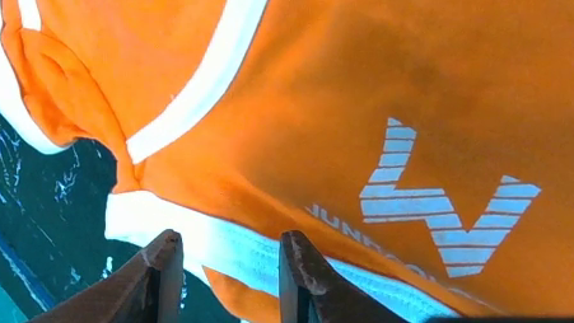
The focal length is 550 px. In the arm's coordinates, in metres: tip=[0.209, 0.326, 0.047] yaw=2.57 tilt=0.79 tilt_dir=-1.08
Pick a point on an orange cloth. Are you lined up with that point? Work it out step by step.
Orange cloth: at (531, 10)
Where the gripper would land, going straight down: (270, 212)
Gap right in the picture ≈ 0.058 m
Gap up in the picture ≈ 0.067 m
Picture right, in the arm's axes = (cos(yaw), sin(yaw)) = (cos(2.57), sin(2.57)) = (-0.841, 0.541)
Picture up, in the arm's axes = (-sin(yaw), cos(yaw)) = (-0.541, -0.841)
Move = gap right × picture right + gap up × picture up = 0.058 × (-0.841, 0.541) + 0.067 × (-0.541, -0.841) = (-0.085, -0.025) m
Goal = tip + move = (0.209, 0.326) + (-0.085, -0.025) = (0.124, 0.301) m
Length of the move = √((-0.085)² + (-0.025)²) = 0.089 m
Lined up (within 0.02 m)? 0.089 ≥ 0.02, so no
